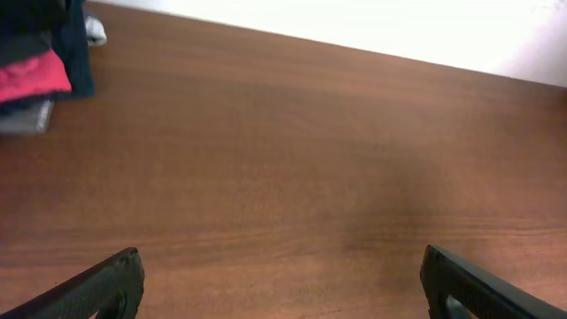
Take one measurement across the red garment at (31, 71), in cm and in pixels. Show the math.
Physical size ≈ 3.6 cm
Opposite edges: (30, 58), (35, 94)
Size in the image = sqrt((35 - 30)^2 + (94 - 58)^2) = 36 px
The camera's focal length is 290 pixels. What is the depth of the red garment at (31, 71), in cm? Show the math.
Depth = focal length * physical size / size in the image = 290 * 3.6 / 36 = 29.0 cm
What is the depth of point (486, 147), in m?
0.554
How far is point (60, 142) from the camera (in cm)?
31.6
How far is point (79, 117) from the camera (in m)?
0.339
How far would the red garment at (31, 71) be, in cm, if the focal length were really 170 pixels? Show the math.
Depth = focal length * physical size / size in the image = 170 * 3.6 / 36 = 17.0 cm
